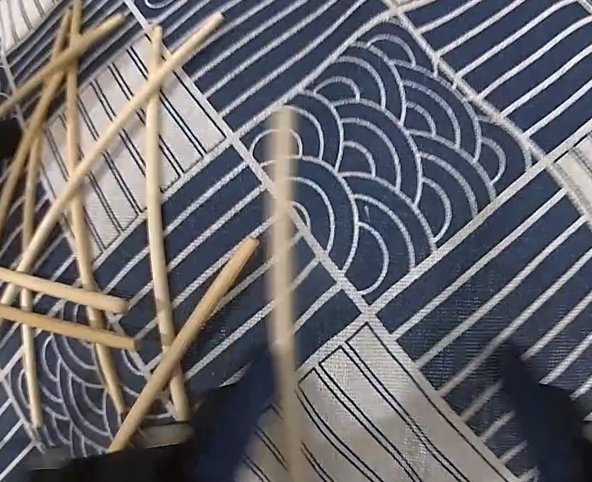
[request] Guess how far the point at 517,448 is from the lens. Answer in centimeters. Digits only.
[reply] 10.7
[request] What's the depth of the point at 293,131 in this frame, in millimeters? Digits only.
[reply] 139
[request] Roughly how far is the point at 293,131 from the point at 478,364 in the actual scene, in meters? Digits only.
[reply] 0.095
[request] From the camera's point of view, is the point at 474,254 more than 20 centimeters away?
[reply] no
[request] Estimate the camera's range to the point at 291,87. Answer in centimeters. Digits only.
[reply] 14.2
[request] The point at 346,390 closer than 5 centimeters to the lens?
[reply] no
